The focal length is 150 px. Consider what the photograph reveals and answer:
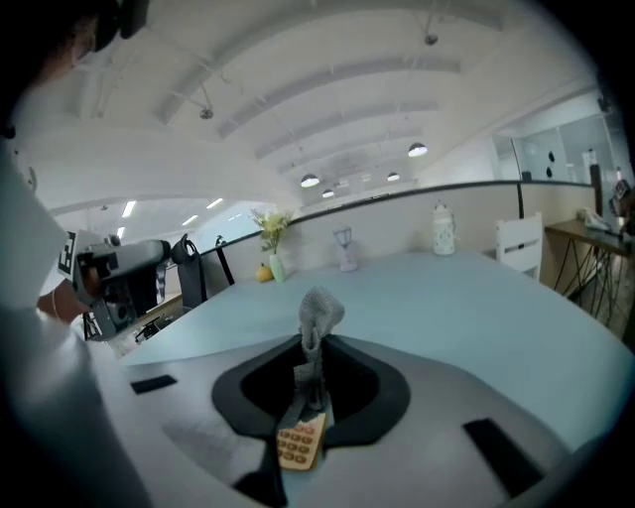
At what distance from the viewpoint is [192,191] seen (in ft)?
7.31

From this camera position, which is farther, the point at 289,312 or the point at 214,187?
the point at 214,187

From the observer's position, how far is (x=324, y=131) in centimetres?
328.8

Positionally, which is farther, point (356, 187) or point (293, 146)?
point (356, 187)

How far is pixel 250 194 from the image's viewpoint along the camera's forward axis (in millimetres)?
3620

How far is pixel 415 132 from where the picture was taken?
131.40 inches

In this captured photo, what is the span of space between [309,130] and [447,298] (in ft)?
14.90

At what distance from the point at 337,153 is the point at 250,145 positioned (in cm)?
268.6

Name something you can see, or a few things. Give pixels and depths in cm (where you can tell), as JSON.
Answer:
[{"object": "grey cloth", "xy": [317, 319], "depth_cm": 10.3}, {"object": "calculator", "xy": [300, 441]}]

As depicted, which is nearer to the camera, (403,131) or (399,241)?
(399,241)

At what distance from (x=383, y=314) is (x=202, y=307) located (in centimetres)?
73.1

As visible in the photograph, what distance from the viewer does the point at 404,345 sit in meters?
0.20

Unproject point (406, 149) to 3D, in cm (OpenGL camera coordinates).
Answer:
(316.9, 384.1, -410.5)

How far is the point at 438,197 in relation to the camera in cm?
51.4

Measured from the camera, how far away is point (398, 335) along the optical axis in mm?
225

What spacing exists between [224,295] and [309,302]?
0.75 m

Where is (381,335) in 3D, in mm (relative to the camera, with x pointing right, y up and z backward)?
(117, -138, -239)

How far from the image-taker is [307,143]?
12.071 feet
